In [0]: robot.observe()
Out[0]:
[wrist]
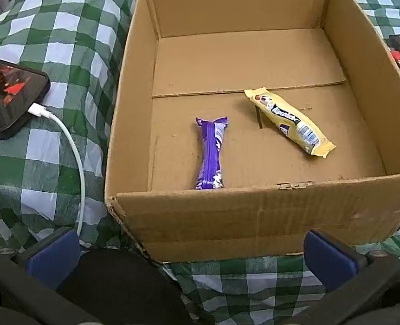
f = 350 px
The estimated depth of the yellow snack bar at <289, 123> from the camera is 36.8 centimeters.
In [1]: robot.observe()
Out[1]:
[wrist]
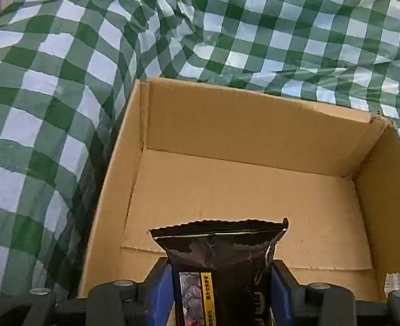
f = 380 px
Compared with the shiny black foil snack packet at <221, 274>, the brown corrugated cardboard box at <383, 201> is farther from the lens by 23.5 centimeters.
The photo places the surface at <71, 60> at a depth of 35.0 centimeters.
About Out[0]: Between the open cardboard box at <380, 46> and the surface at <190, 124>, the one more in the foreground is the open cardboard box at <380, 46>.
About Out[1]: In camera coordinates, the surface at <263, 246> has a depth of 14.0 centimeters.
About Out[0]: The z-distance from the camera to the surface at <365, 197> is 25.4 centimeters.
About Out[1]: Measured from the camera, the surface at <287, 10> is 58.5 centimeters away.
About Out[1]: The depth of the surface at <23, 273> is 23.1 centimeters.
